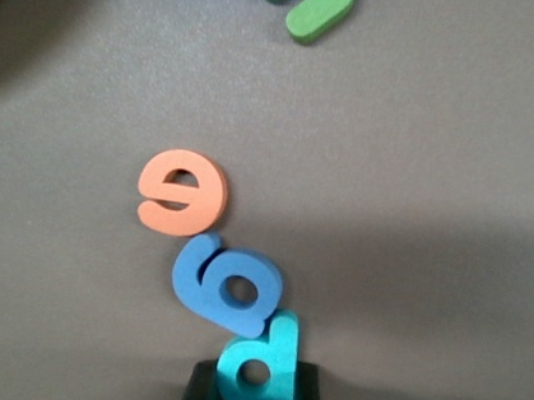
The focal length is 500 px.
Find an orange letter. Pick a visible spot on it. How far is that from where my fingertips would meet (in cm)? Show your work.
Where the fingertips would meet: pixel (258, 395), depth ≈ 16.4 cm
Orange letter: pixel (181, 191), depth ≈ 14.3 cm
Ahead = object depth - fingertip depth = 14.3 - 16.4 = -2.1 cm
Right of the fingertips ≈ -2.1 cm
Down from the fingertips ≈ -6.7 cm
Distance = √(ahead² + right² + down²) = √((-2.1)² + (-2.1)² + (-6.7)²) = 7.3 cm
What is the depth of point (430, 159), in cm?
14.8
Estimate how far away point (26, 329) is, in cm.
16.0
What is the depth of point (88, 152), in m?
0.15
